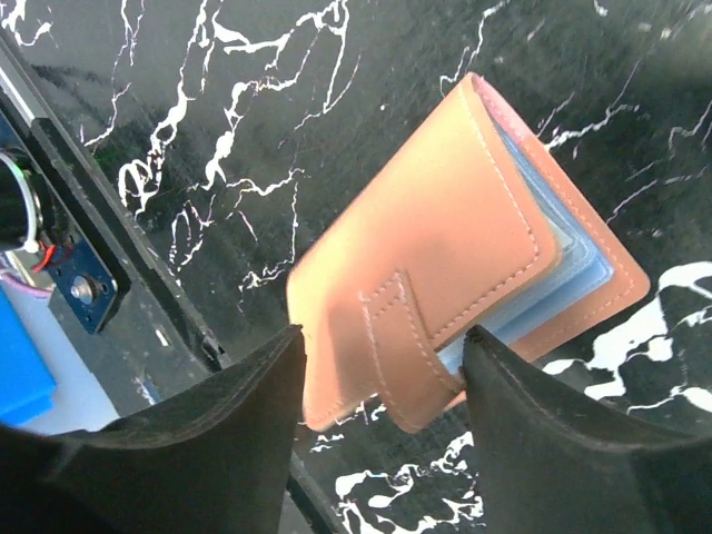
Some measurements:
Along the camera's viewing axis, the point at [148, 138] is 258 millimetres out.
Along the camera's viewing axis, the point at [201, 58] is 219 millimetres out.
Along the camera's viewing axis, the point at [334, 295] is 164 millimetres out.
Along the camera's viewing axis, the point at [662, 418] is 145 millimetres out.
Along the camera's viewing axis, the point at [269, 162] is 213 millimetres out.
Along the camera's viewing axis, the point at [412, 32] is 160 millimetres out.
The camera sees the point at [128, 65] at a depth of 251 millimetres.
